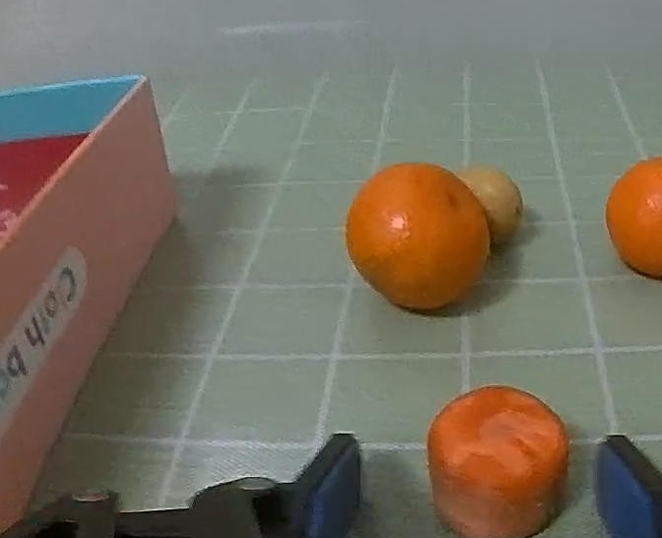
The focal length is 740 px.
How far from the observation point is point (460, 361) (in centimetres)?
19.6

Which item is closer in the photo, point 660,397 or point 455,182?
point 660,397

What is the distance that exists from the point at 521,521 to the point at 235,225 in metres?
0.165

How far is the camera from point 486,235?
0.673 ft

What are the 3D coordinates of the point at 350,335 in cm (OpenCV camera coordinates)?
(0.5, 1.9, 21.1)

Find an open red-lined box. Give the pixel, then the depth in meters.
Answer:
[19, 324], 0.173 meters

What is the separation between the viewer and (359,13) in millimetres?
414

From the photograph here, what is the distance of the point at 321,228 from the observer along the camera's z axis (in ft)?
0.857

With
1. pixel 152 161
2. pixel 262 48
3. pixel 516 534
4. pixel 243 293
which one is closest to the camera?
pixel 516 534

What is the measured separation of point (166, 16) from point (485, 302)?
1.039ft

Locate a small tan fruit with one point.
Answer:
[494, 204]

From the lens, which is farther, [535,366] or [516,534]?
[535,366]

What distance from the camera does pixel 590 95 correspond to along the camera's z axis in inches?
12.90

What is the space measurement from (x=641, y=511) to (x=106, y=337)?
0.173 m

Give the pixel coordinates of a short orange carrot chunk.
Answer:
(498, 477)

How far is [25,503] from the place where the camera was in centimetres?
17.0

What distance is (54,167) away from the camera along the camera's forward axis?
277 mm

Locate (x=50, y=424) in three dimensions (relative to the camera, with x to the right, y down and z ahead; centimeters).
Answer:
(-7.7, 4.0, 18.5)

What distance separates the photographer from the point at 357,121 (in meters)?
0.328

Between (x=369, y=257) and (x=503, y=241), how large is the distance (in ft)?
0.182
